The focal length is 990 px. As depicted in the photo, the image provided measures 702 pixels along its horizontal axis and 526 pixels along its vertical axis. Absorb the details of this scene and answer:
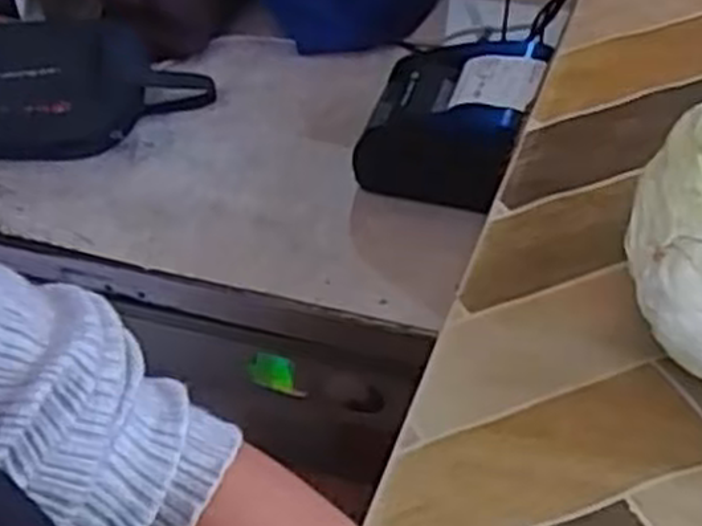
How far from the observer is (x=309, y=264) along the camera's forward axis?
29.36 inches

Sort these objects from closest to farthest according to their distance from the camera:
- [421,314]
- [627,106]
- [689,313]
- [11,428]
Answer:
[11,428] < [689,313] < [627,106] < [421,314]

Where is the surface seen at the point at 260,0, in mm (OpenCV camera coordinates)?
(-79, -229, 856)

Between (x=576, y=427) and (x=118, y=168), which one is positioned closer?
(x=576, y=427)

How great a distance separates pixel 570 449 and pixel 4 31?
67.3 centimetres

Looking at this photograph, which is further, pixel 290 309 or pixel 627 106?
pixel 290 309

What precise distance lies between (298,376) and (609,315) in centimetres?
38.1

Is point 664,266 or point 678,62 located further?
point 678,62

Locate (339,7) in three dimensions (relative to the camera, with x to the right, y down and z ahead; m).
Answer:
(-0.010, -0.217, 0.829)

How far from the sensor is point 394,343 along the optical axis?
2.342 ft

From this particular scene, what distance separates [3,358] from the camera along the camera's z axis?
0.295 meters

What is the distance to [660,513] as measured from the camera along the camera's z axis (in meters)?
0.402

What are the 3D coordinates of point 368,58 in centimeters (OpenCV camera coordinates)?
(1.6, -18.1, 86.7)

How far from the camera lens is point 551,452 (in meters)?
0.423

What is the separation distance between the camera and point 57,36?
862mm

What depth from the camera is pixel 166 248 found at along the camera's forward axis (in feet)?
2.503

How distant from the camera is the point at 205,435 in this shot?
0.368 m

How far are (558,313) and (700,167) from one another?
0.336ft

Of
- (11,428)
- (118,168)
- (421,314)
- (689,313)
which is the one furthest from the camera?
(118,168)

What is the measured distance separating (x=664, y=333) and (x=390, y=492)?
13.1cm

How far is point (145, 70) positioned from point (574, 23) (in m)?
0.376

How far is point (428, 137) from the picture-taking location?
0.715m

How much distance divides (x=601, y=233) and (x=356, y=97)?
1.275 ft
